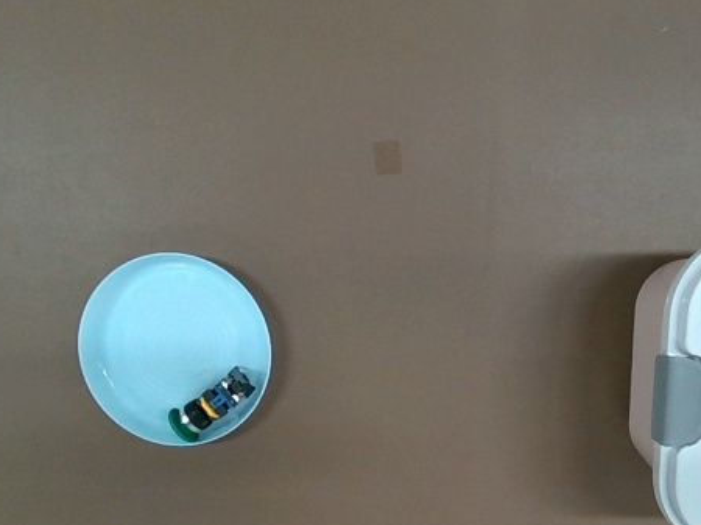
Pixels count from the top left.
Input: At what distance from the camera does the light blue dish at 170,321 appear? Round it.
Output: Somewhere near 58 centimetres.
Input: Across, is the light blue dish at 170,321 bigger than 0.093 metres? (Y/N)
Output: Y
